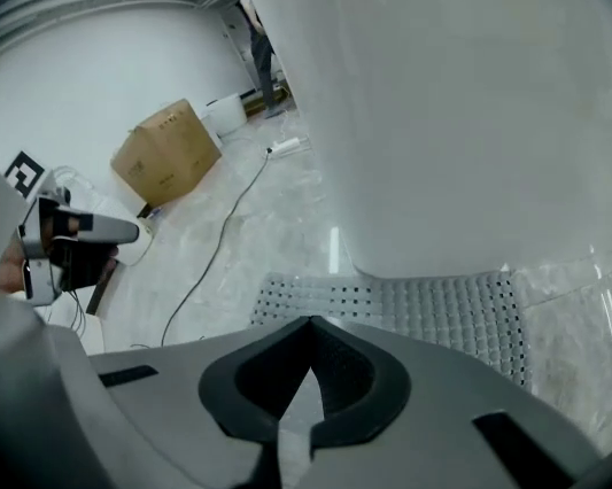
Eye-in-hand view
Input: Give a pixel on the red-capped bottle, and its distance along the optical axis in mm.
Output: I can't answer that: there isn't a red-capped bottle in the photo.
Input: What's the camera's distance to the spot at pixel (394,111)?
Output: ~121 mm
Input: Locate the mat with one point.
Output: (410,304)
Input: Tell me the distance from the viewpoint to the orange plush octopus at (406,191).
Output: I can't see the orange plush octopus here.
